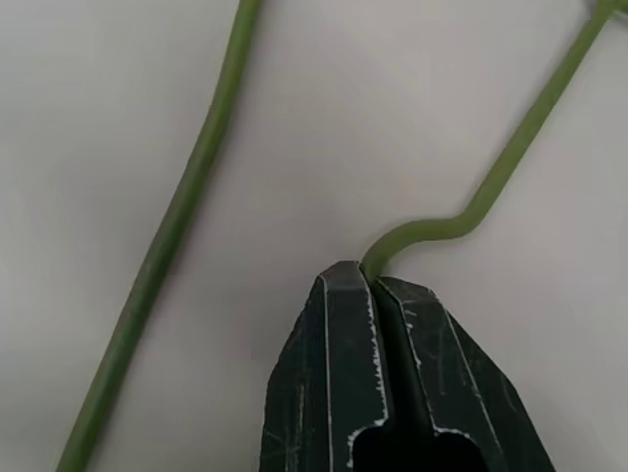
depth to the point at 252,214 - 4.1 inches
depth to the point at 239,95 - 4.2 inches
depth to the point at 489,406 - 2.4 inches
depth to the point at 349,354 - 2.6 inches
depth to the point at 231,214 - 4.0 inches
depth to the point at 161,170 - 3.9 inches
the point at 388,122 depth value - 4.5 inches
